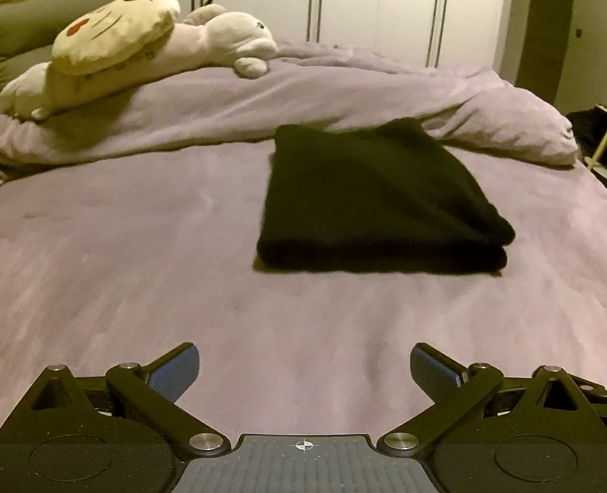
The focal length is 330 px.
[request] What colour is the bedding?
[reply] Pale pinkish purple
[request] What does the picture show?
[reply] A folded dark cloth lies on a bed in front of an open gripper, with plush toys on the rumpled bedding behind it.
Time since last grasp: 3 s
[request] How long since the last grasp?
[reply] 3 s
[request] Find the depth of pixel x=381, y=13.
[reply] 167.3 cm
[request] distance camera the bed @ x=126, y=261
[reply] 32.6 cm
[request] How far does the camera sit from the folded black garment @ x=384, y=199?
[reply] 33.5 cm
